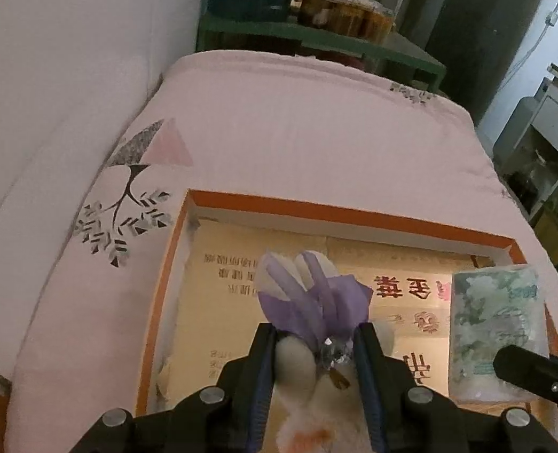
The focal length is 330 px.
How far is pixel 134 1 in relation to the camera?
1.006ft

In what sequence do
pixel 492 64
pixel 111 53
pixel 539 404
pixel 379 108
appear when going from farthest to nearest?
pixel 492 64 > pixel 379 108 > pixel 111 53 > pixel 539 404

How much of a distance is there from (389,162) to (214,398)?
351mm

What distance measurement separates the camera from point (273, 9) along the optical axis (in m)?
0.847

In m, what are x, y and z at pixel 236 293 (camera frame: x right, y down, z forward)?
(-0.029, 0.044, 0.212)

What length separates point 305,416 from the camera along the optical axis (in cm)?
10.1

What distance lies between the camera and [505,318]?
13.7 centimetres

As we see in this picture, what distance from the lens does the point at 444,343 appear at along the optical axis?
0.203 meters

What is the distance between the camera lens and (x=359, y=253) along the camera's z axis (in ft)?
0.830

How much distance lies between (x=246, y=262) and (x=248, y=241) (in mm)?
18

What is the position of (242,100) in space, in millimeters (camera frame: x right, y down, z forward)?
(-51, -168, 416)

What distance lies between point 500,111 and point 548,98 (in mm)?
1000

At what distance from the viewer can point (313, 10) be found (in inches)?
33.73

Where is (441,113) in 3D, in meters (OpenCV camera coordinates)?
(0.287, -0.209, 0.516)

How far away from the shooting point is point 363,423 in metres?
0.096

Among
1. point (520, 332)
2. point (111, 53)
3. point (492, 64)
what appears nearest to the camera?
point (520, 332)

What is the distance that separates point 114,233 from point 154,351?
4.48 inches

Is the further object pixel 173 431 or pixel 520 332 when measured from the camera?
pixel 520 332

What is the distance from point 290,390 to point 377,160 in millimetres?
316

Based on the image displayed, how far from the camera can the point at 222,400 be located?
76 millimetres

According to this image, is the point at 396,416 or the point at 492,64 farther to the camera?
the point at 492,64

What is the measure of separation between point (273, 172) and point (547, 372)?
27.7 centimetres

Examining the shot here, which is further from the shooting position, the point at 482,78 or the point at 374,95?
the point at 482,78
